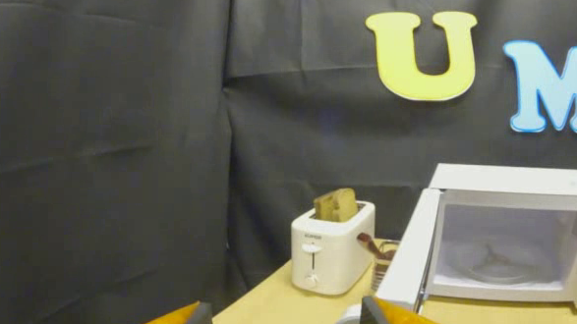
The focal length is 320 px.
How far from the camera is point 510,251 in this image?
0.584 metres

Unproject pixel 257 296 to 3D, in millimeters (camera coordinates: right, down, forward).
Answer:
(-65, 314, 591)

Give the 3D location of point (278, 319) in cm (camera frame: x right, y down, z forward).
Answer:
(-1.7, 32.8, 50.8)

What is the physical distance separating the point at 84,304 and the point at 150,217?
330 millimetres

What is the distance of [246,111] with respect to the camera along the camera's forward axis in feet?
3.439

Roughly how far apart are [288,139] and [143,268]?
24.71 inches

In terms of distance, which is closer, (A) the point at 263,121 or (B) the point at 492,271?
(B) the point at 492,271

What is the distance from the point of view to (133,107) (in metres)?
0.733

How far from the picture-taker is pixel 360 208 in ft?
2.418

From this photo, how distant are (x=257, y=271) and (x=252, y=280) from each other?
53 mm

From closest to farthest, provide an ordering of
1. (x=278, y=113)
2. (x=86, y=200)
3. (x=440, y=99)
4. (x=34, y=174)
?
(x=34, y=174)
(x=86, y=200)
(x=440, y=99)
(x=278, y=113)

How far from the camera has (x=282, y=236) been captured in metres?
1.071

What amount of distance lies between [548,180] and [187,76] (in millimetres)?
988

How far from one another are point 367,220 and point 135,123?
63.1cm

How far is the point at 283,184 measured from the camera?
105.0 cm

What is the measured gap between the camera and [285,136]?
39.84 inches

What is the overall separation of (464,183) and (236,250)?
0.859 meters

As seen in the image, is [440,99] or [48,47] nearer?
[48,47]

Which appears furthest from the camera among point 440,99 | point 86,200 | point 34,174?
point 440,99

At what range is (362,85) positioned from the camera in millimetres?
923

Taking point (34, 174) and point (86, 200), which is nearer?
point (34, 174)

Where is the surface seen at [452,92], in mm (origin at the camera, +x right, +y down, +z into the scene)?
(493, -239, 830)

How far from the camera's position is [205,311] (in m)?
0.129
